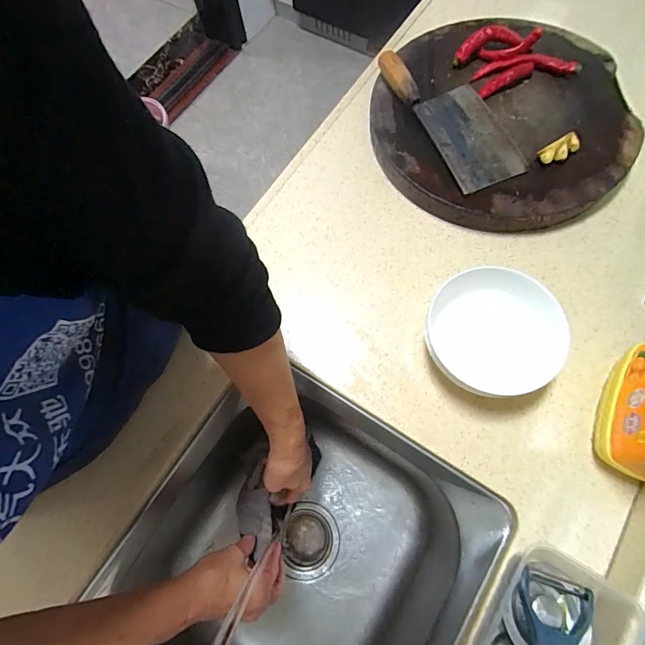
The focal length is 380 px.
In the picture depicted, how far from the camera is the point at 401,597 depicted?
56.4cm

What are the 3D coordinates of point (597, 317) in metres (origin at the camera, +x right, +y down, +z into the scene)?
(0.357, -0.006, 0.494)

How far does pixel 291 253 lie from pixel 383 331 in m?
0.171

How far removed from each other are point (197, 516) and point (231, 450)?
102 millimetres

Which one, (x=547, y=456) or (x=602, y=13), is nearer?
(x=547, y=456)

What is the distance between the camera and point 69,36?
16.1 centimetres

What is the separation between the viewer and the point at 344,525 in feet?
2.018

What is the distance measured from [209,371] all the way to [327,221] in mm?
269

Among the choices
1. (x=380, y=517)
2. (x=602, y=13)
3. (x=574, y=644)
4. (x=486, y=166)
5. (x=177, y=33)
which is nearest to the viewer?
(x=574, y=644)

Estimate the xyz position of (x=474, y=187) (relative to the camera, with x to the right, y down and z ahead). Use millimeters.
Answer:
(207, -183, 517)

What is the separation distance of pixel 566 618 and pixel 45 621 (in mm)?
471

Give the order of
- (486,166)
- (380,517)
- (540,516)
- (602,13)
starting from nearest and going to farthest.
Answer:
(540,516) → (486,166) → (380,517) → (602,13)

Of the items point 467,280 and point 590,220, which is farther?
point 590,220

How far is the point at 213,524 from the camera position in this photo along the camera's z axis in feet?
1.830

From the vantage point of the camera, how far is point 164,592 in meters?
0.357

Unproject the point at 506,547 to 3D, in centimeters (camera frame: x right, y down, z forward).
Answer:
(20.3, 24.8, 41.9)

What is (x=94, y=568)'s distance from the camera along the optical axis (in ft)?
1.406

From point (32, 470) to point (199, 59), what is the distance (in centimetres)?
254.6

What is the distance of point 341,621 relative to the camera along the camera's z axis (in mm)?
568

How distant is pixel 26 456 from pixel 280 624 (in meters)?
0.553

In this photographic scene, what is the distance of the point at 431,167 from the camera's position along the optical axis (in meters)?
0.530

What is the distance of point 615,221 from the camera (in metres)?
0.535

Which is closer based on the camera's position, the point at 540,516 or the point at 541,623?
the point at 541,623
